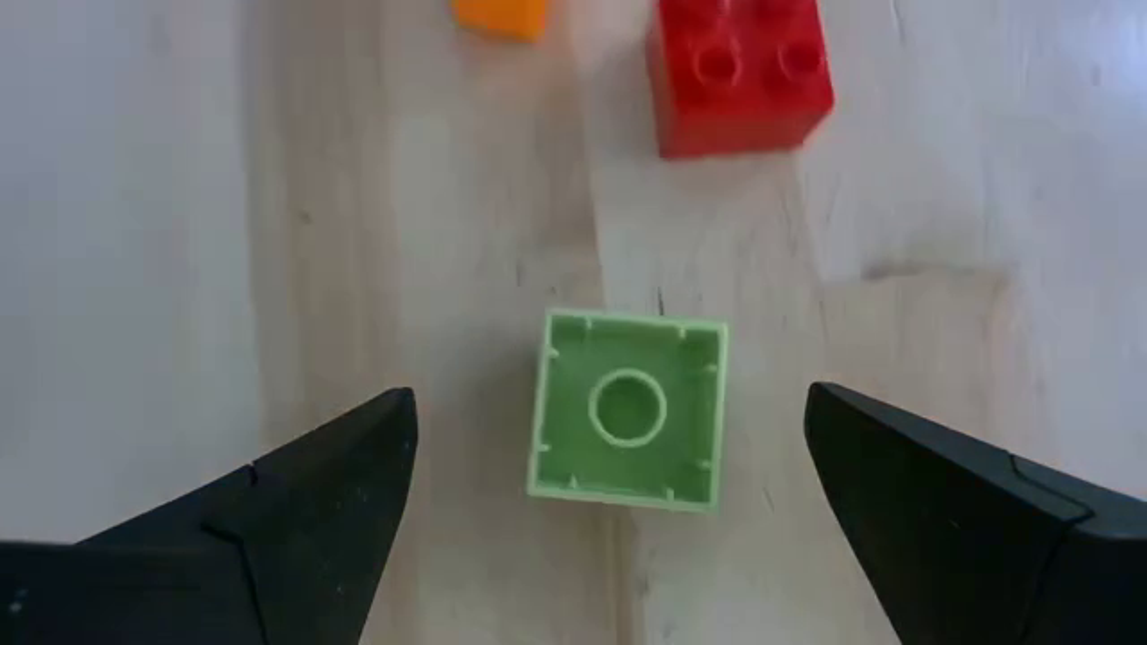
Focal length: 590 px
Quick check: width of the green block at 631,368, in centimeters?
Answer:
approx. 3.2 cm
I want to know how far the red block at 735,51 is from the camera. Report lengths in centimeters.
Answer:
approx. 11.4 cm
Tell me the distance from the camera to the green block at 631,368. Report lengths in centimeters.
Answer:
approx. 10.4 cm
